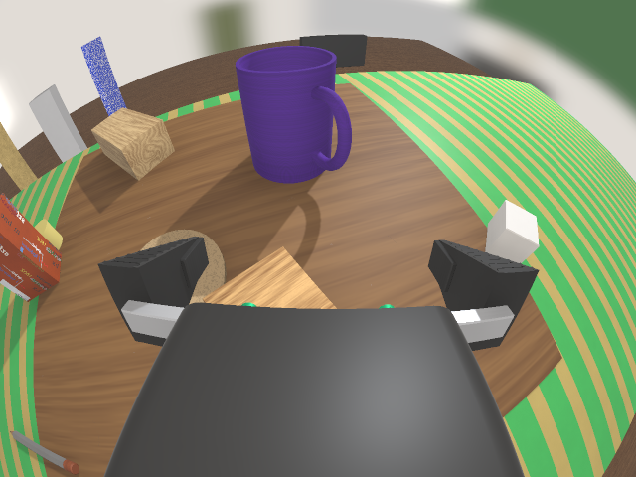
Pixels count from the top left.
[request] What's the distance between the block at <512, 233> and the box at <33, 254>, in mm? Just the number.
[reply] 403
[request] How far does point <67, 344> lie from the point of view of this shot, in mm? Just the number.
[reply] 132
[request] From the camera, how far is the box at <33, 254>, in mm? Just the number.
[reply] 132
